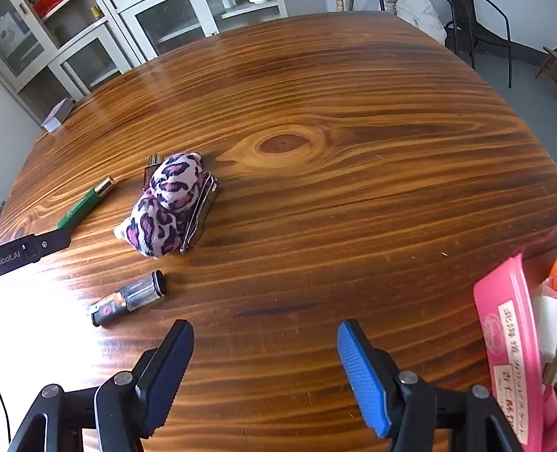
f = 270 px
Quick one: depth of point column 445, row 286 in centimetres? 16.1 cm.
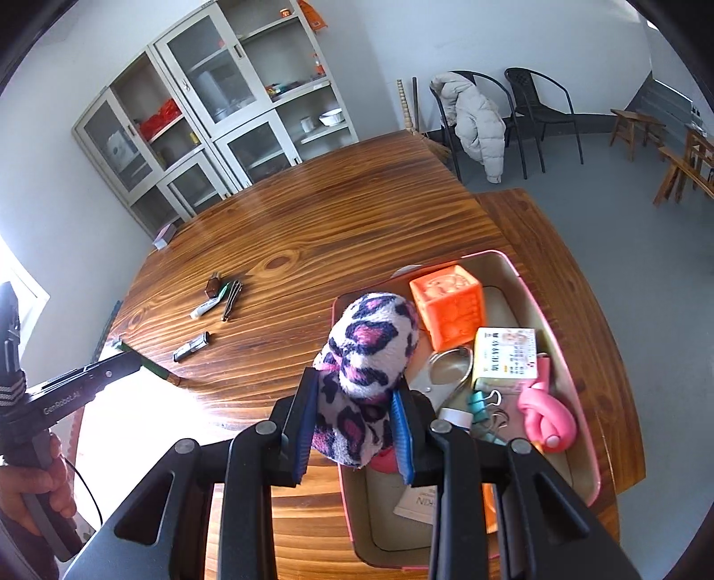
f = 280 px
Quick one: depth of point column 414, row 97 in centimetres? 137.3 cm.
